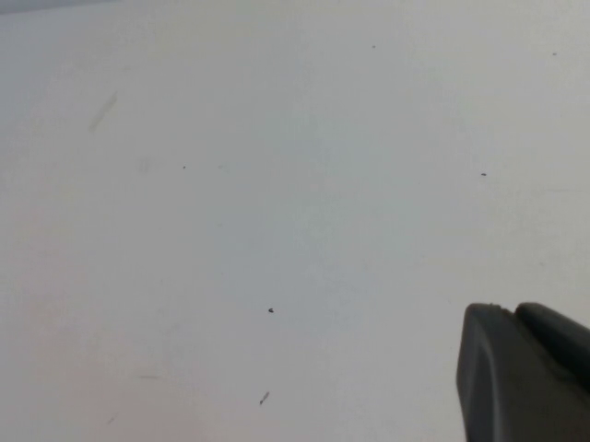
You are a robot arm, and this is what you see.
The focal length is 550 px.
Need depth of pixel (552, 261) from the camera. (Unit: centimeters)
It's about 28.3 cm away.
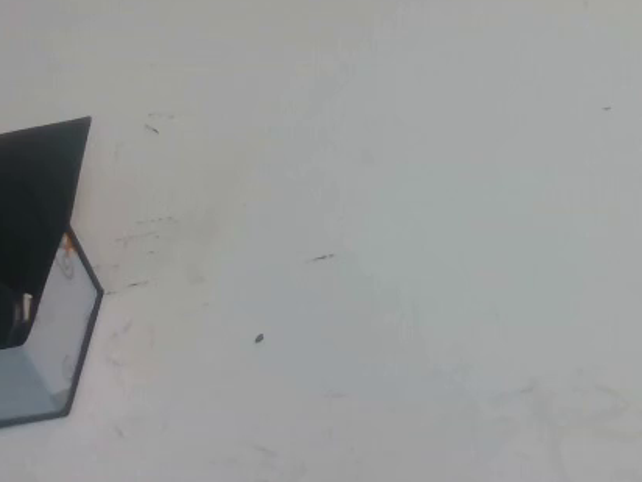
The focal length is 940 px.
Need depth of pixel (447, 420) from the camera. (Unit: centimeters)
It's about 30.7 cm away.
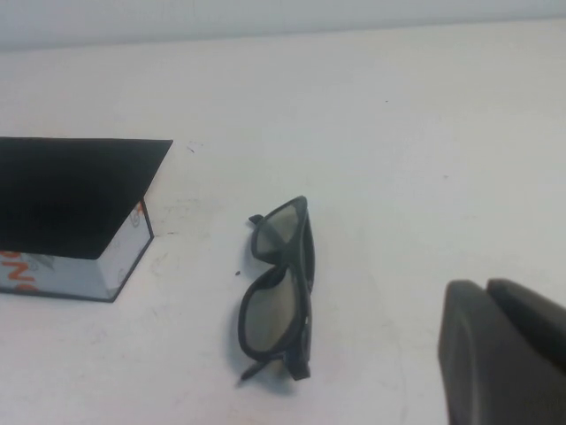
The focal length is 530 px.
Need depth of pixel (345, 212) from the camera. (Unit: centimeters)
It's about 40.7 cm away.
